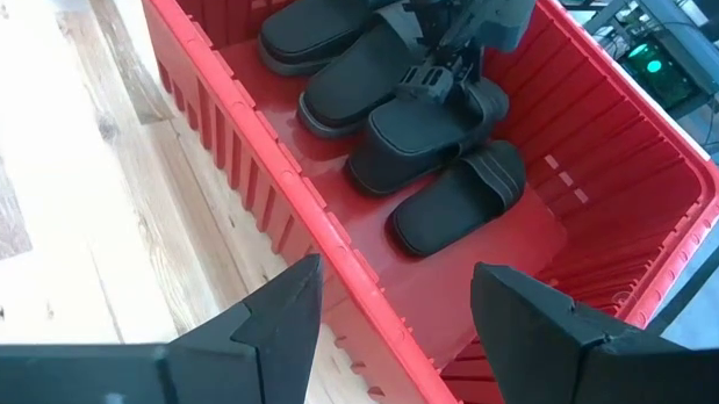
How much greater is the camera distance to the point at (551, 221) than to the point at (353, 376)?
0.169 meters
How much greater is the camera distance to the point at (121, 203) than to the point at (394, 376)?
0.096 meters
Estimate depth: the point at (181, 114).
0.478 meters
